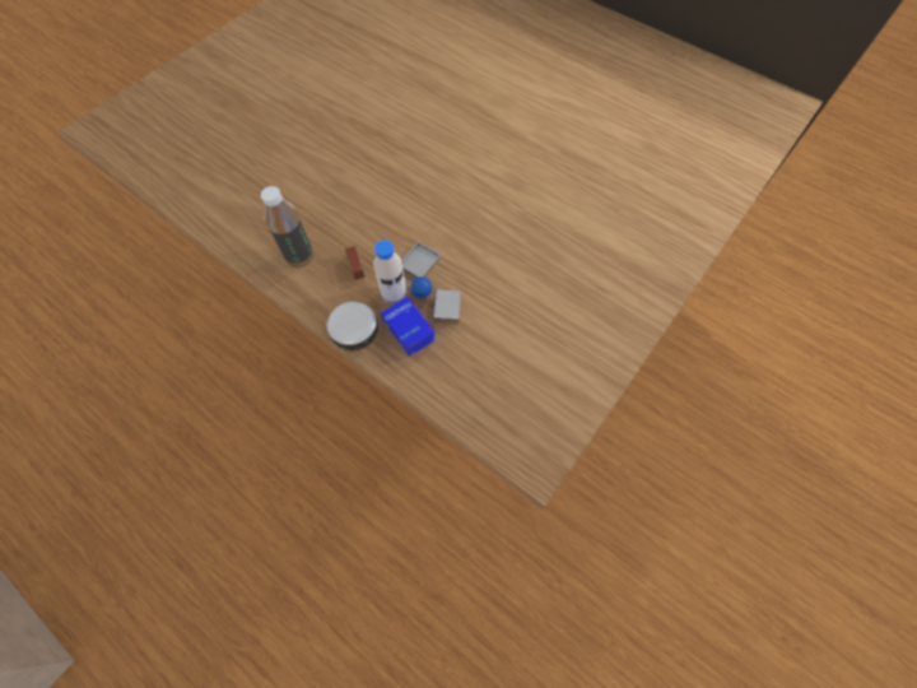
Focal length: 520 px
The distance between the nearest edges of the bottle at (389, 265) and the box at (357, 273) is 4 cm.
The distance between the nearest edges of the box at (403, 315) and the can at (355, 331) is 1 cm.
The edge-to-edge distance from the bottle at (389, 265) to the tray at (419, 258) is 3 cm.
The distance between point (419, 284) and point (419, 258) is 9 cm.
